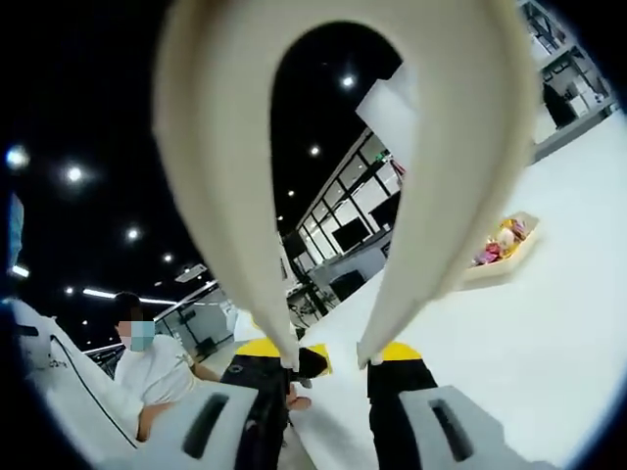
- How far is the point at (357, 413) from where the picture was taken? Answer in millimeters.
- Approximately 182 millimeters.
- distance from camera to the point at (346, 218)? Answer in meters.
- Approximately 4.759 meters.
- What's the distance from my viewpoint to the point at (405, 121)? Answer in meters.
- Approximately 2.196 meters.
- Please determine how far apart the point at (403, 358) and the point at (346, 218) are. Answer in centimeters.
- Approximately 474.6 centimeters.
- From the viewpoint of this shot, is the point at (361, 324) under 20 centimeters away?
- No.
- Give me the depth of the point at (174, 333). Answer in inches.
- Approximately 147.7 inches.
